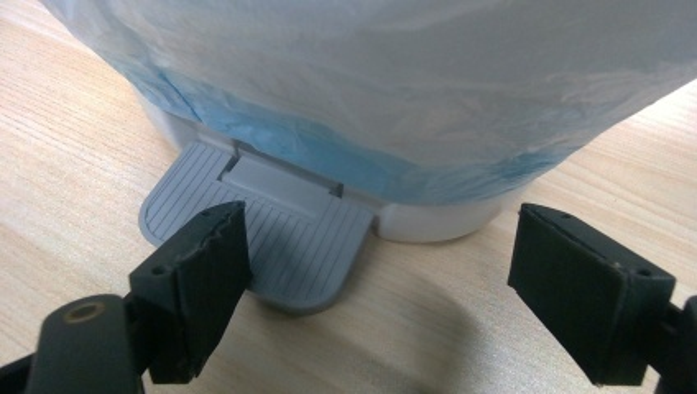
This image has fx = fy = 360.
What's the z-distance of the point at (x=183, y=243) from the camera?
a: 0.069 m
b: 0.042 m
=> a: 0.069 m
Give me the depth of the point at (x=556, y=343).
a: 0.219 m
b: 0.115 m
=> b: 0.115 m
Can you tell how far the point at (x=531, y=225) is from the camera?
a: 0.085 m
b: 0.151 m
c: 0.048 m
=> a: 0.085 m
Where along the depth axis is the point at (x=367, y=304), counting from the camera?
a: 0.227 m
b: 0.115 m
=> b: 0.115 m
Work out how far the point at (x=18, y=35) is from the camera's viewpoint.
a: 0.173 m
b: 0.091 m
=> a: 0.173 m
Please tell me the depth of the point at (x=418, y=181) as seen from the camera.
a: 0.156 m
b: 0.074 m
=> b: 0.074 m
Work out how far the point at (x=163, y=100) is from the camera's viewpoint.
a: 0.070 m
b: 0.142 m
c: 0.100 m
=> c: 0.100 m
